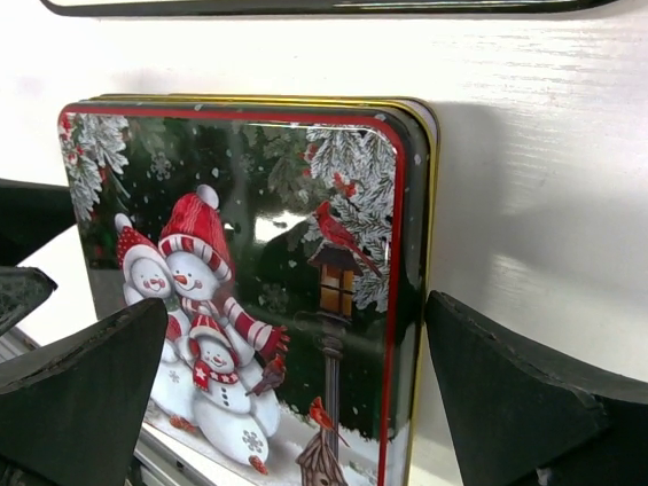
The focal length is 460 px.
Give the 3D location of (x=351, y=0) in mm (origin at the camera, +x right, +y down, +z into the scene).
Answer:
(10, -88, 165)

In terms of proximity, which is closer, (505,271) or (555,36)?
(555,36)

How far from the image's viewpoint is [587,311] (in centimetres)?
15.6

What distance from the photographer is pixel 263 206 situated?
150 millimetres

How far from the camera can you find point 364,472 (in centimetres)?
16.7

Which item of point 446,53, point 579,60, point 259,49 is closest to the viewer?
point 579,60

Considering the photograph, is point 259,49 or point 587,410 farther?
point 259,49

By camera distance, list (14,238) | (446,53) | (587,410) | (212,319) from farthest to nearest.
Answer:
(14,238) > (212,319) > (446,53) > (587,410)

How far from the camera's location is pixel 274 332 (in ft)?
0.54

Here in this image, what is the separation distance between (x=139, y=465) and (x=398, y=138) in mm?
459

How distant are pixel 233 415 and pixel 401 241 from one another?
0.12 m

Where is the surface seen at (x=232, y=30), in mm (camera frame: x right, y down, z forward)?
(-44, -102, 215)

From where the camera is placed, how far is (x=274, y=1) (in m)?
0.18

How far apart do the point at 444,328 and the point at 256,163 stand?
0.08m

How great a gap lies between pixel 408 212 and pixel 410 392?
7.0 cm

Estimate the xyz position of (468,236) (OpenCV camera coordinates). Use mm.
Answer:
(55, -2, 174)

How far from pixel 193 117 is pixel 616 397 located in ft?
0.47

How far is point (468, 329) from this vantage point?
0.11 m

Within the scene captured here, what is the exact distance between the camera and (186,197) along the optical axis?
0.17m

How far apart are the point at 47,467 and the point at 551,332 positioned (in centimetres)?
15.8

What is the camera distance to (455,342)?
4.78 inches

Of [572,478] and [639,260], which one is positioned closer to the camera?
[572,478]

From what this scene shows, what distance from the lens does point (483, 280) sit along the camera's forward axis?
0.18 m
